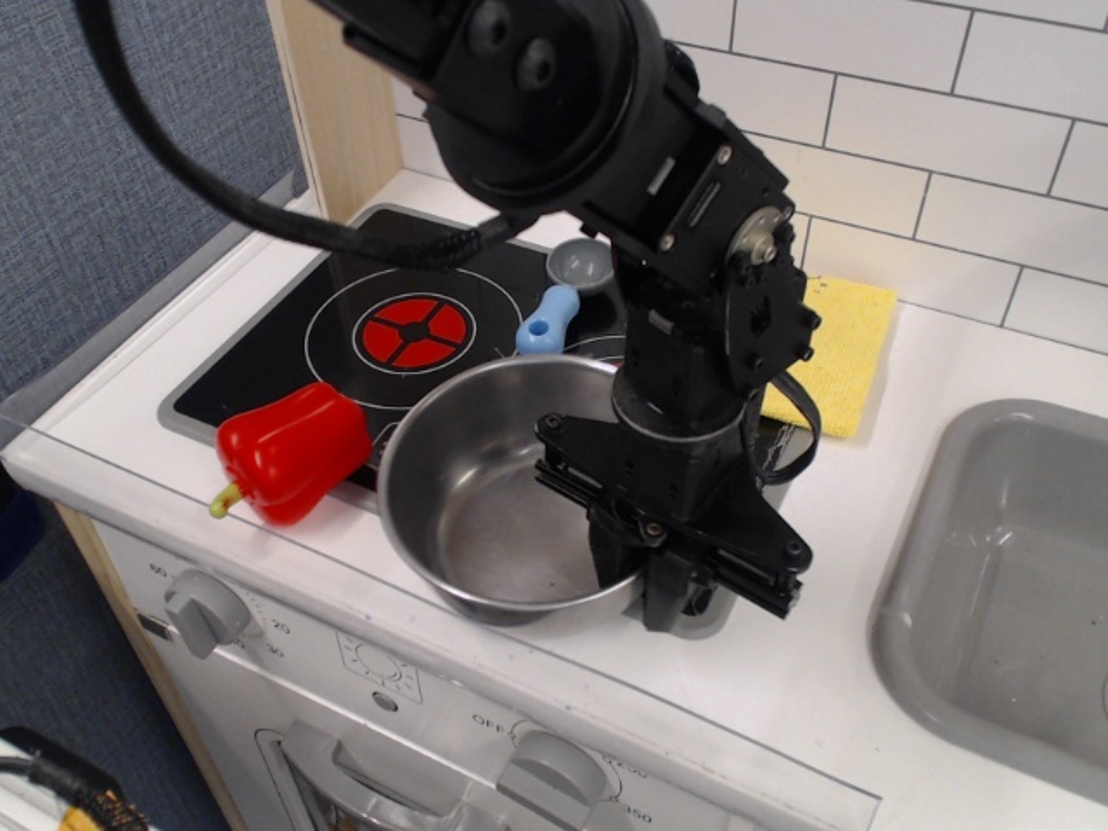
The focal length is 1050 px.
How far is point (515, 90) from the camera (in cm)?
17.9
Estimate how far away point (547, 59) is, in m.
0.180
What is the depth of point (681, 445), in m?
0.304
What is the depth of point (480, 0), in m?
0.165
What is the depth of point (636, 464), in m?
0.332
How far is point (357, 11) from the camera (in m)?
0.165
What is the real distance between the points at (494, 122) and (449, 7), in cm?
2.1
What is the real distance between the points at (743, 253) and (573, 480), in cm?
13.9
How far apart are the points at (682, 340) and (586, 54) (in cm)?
11.0
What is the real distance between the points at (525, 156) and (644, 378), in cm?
12.3
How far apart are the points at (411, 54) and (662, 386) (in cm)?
15.1
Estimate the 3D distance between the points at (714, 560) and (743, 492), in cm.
2.5
